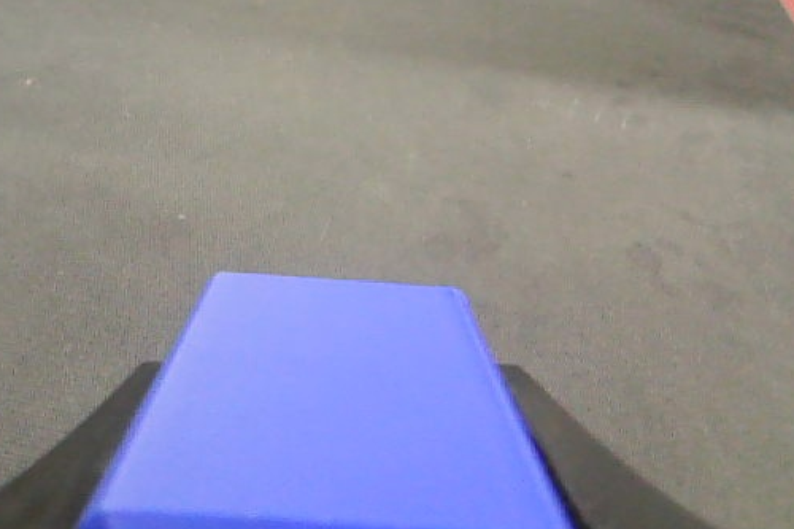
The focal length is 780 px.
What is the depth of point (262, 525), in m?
0.077
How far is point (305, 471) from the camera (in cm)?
8.4
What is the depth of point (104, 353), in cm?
38.5
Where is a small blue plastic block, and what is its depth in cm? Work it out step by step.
Position in the image: (327, 469)
Edges: (119, 452), (534, 452)
Span in the image = 534 − 119 = 415 px
True span ≈ 4.7 cm
Depth = focal length × true span / span in the image = 780 × 4.7 / 415 = 8.8 cm
